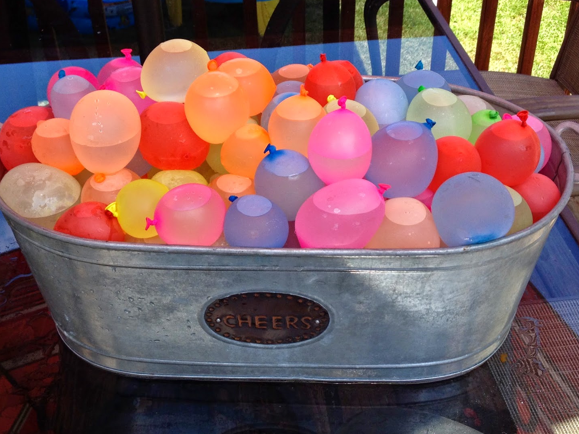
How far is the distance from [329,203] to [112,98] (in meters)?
0.29

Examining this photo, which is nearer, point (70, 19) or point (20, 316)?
point (20, 316)

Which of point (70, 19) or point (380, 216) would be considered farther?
point (70, 19)

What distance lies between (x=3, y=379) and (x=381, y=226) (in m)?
0.50

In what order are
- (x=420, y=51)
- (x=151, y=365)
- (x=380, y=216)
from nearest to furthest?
(x=380, y=216), (x=151, y=365), (x=420, y=51)

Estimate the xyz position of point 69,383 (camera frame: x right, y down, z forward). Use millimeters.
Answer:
(-270, 204, 738)

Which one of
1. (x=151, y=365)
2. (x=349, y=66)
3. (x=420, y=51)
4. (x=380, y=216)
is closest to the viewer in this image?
(x=380, y=216)

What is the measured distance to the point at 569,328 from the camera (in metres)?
0.79

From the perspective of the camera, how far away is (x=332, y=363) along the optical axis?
2.33ft

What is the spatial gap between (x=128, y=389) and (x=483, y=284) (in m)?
0.44

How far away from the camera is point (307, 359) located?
27.8 inches

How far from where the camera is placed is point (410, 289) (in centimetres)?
62

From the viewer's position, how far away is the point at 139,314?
665mm

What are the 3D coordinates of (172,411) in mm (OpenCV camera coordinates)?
(-138, 230, 709)

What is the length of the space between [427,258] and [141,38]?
73 cm

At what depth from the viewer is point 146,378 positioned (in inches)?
29.3

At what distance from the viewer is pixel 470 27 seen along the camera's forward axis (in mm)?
2718

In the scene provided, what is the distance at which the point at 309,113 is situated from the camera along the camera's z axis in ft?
2.32

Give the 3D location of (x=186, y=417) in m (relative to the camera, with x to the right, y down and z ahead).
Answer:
(-0.12, 0.24, 0.70)

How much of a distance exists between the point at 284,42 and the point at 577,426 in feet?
3.31

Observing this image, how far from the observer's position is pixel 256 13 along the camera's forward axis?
1.49 meters

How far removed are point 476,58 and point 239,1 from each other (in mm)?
1042

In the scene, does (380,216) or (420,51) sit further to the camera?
(420,51)
